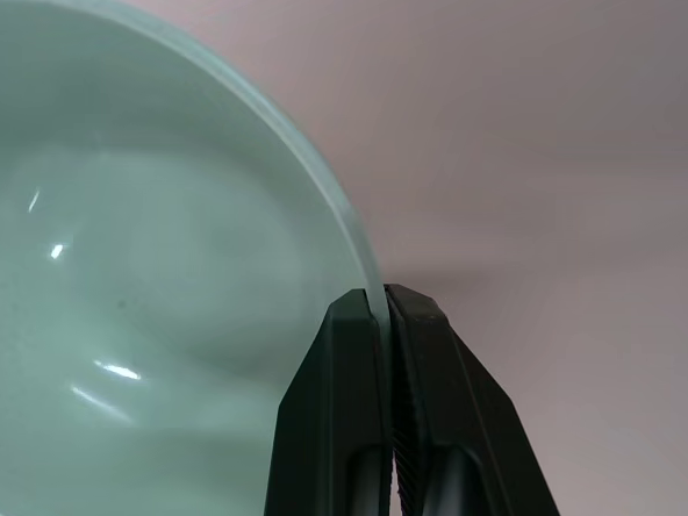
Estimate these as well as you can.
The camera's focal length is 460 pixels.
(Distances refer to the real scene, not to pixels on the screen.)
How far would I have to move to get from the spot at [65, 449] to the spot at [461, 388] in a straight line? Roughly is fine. About 5 in, straight-line.
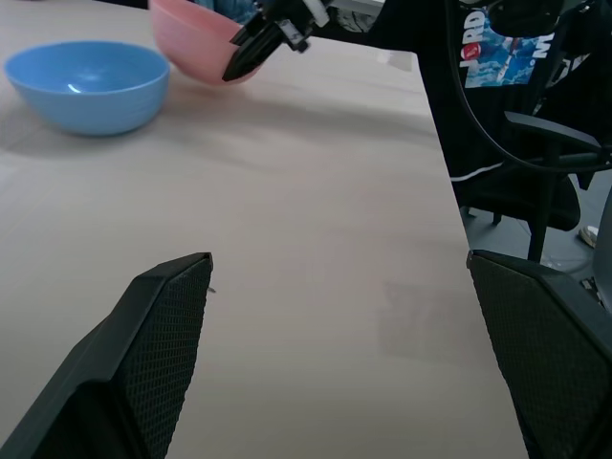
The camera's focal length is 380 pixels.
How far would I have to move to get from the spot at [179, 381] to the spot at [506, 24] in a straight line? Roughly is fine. About 16 in, straight-line.
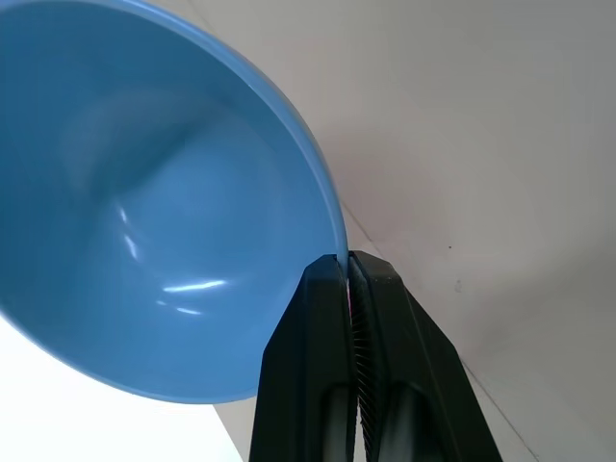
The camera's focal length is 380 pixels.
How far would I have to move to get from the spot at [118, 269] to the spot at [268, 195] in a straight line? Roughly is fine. About 3 in, straight-line.
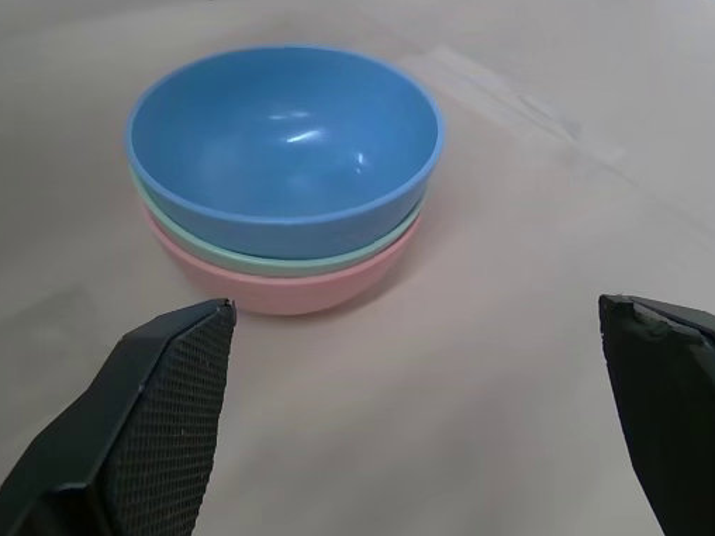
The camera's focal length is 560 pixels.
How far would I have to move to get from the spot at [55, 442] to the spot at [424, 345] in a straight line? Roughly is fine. About 9 in, straight-line.
